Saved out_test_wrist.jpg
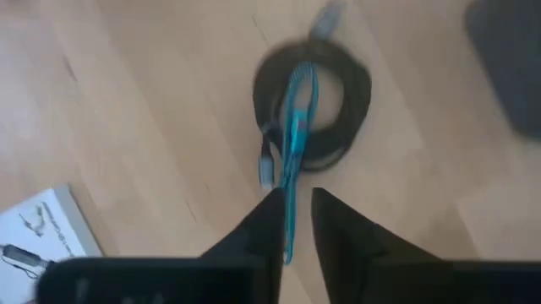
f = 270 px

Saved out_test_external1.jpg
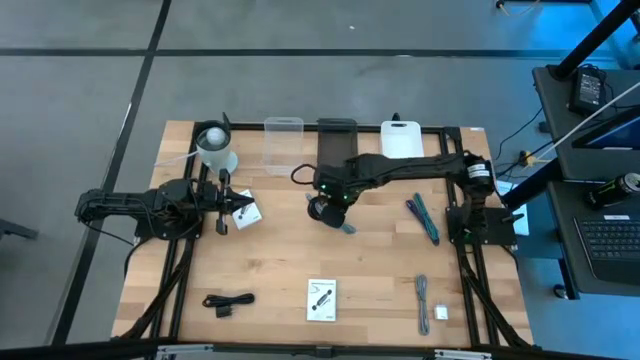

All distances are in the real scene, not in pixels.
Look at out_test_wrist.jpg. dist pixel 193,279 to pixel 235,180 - 8 inches
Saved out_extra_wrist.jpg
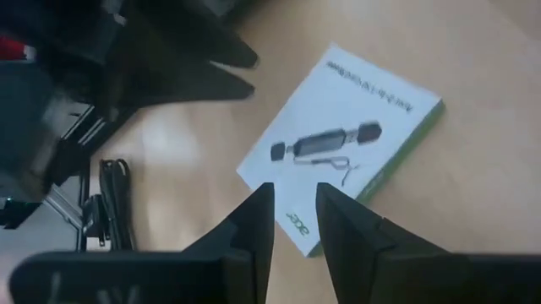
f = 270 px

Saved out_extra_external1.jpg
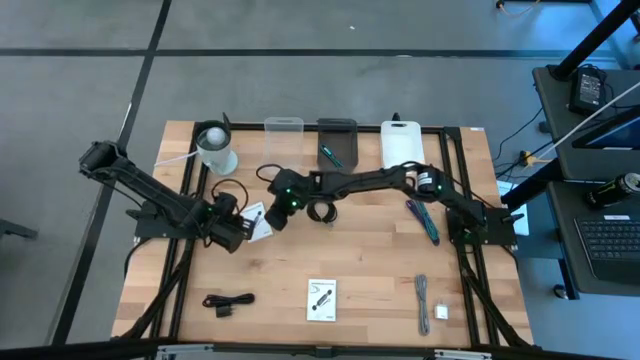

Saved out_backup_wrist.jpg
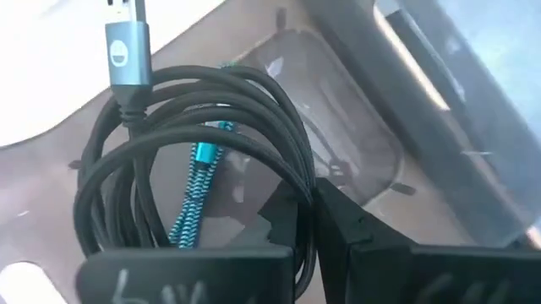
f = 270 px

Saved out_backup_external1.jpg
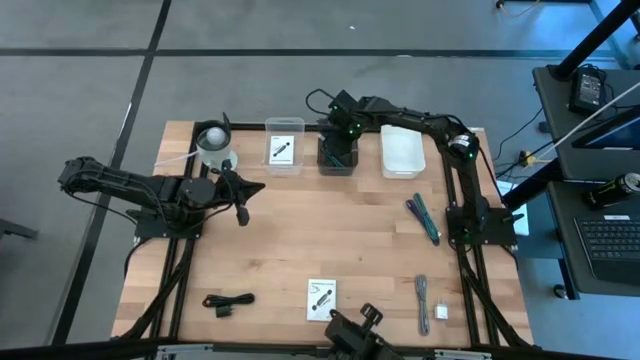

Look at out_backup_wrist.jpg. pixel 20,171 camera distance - 7 inches
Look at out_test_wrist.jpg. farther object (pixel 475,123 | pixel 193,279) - Pixel 475,123
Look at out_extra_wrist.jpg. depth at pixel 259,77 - 10 inches
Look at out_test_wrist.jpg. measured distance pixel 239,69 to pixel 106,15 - 5 inches
